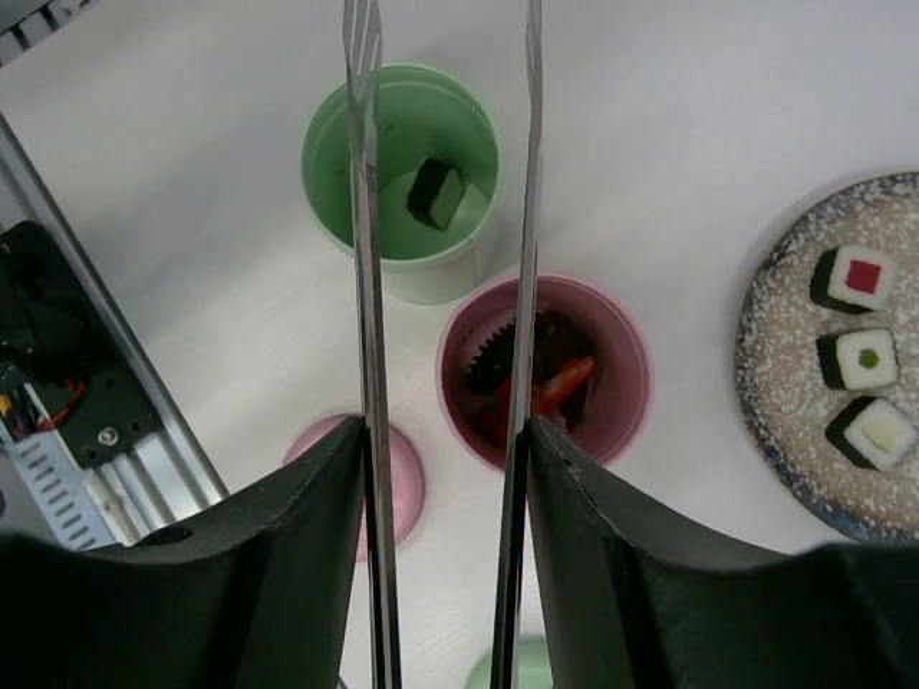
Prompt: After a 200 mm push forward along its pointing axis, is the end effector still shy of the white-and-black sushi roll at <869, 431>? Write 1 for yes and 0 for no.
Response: 0

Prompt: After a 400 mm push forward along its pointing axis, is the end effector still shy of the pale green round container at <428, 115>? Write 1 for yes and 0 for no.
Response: 0

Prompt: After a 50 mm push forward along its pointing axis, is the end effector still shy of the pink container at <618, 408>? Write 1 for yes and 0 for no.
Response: 1

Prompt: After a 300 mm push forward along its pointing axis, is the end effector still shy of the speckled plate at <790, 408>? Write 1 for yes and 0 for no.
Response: 0

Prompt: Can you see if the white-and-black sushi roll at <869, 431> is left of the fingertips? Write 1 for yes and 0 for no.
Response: 0

